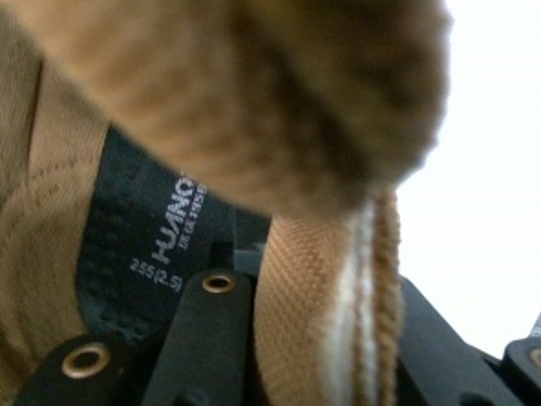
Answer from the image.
From where the picture was taken, pixel (540, 251) is about 0.194 meters away.
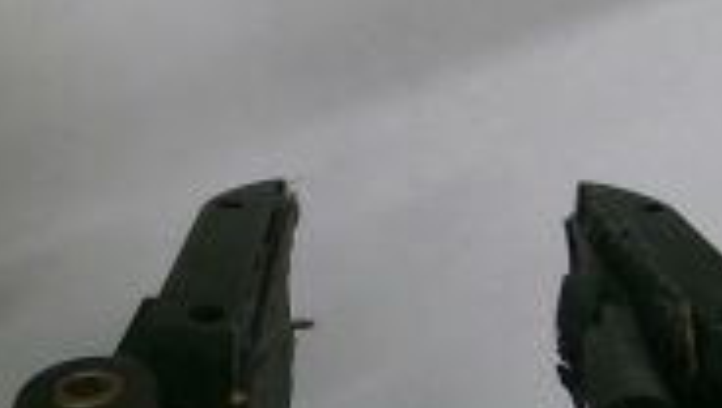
From where the picture was taken, pixel (378, 370) is about 0.154 meters away.
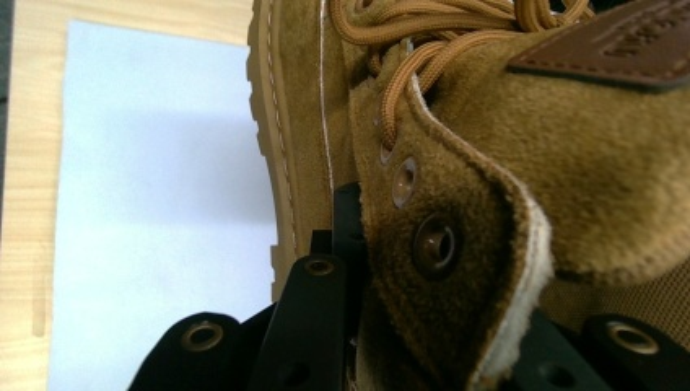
From where the picture was taken, pixel (69, 126) is about 0.334 meters away.
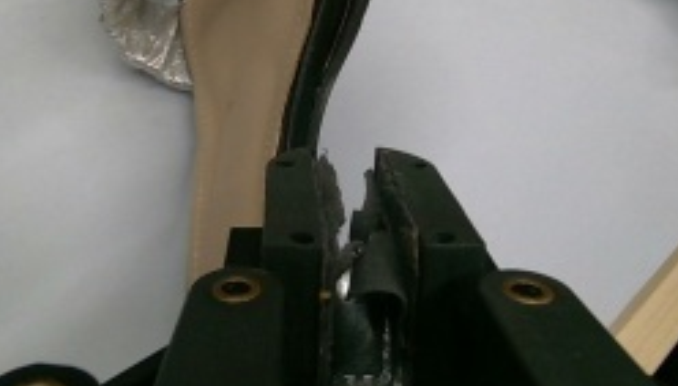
From where the picture was taken, pixel (42, 340) is about 0.157 meters away.
